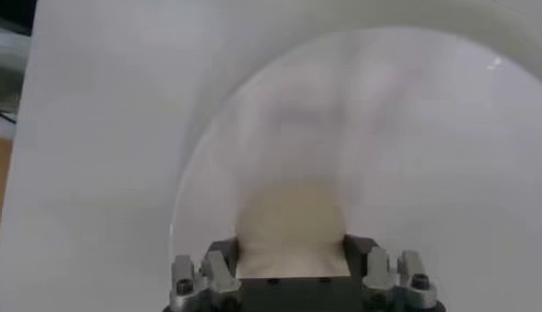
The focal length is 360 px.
What's the distance to the baozi located at column 291, row 223 from the camera position? 23.4 cm
what is distance of the spot at column 316, row 34 to the camera 29.4 cm
How far does the spot at column 90, row 99 lie from the point of view of this shot? 28.5 cm
